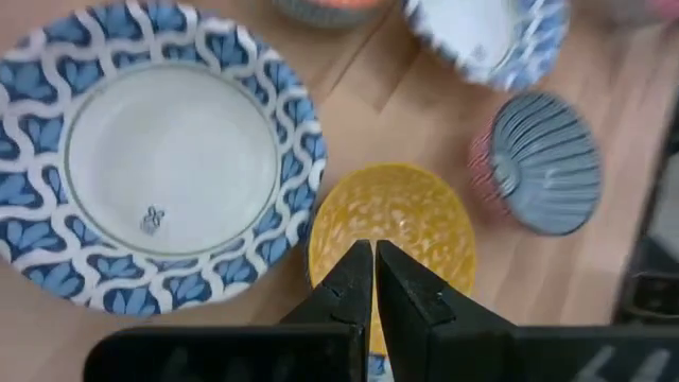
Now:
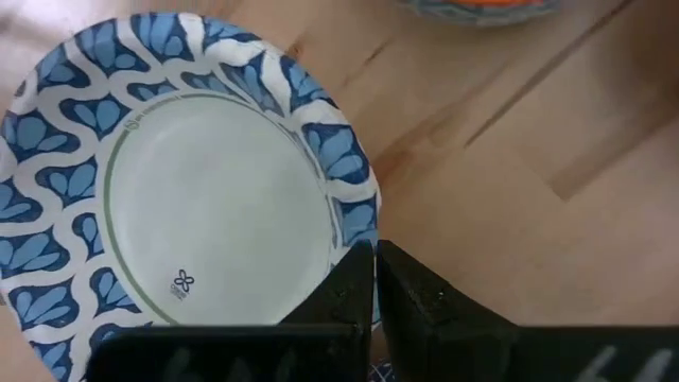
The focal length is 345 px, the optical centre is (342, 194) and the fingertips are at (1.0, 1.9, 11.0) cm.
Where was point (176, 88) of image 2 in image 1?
[150, 59]
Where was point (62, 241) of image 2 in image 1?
[35, 185]
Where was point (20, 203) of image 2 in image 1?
[4, 141]
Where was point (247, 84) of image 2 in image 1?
[223, 50]
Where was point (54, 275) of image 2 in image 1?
[35, 213]
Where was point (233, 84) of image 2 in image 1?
[208, 51]
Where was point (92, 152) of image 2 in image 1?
[62, 109]
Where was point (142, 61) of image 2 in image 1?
[140, 31]
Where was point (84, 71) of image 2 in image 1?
[90, 33]
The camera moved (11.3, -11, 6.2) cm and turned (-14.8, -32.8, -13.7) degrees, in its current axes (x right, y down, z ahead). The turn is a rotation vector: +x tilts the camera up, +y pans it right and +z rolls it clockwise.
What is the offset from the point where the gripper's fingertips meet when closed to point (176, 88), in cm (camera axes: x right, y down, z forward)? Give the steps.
In image 1: (150, 59)
Lens distortion: small
With the camera's turn undone = (150, 59) rotated by (14.8, 32.8, 13.7) degrees = (401, -57)
Shift in x = 401 - 176 = 225 px
Pixels from centre = 401 - 342 = 59 px
Depth = (focal length * move right - pixels from centre * move ahead) / shift = (345 * 11.3 - 59 * 6.2) / 225 = (3898.5 - 365.8) / 225 = 3532.7 / 225 = 15.7 cm
Right of the camera = (x - centre x) * depth / focal length = (176 - 342) * 15.7 / 345 = -7.6 cm
Down from the camera = (y - centre y) * depth / focal length = (88 - 194) * 15.7 / 345 = -4.8 cm
From the fingertips = (right, down, depth) - fingertips = (-7.6, -4.8, 15.7) - (1.0, 1.9, 11.0) = (-8.6, -6.7, 4.7) cm
Between the fingers? no
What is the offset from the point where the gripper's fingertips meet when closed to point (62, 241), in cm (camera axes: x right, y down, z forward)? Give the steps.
In image 1: (35, 185)
Lens distortion: small
With the camera's turn undone = (35, 185) rotated by (14.8, 32.8, 13.7) degrees = (297, 67)
Shift in x = 297 - 62 = 235 px
Pixels from centre = 297 - 342 = -45 px
Depth = (focal length * move right - pixels from centre * move ahead) / shift = (345 * 11.3 - (-45) * 6.2) / 235 = (3898.5 - (-279)) / 235 = 4177.5 / 235 = 17.8 cm
Right of the camera ~ -14.7 cm
Down from the camera ~ 2.5 cm
From the fingertips = (right, down, depth) - fingertips = (-14.7, 2.5, 17.8) - (1.0, 1.9, 11.0) = (-15.7, 0.6, 6.8) cm
Between the fingers? no
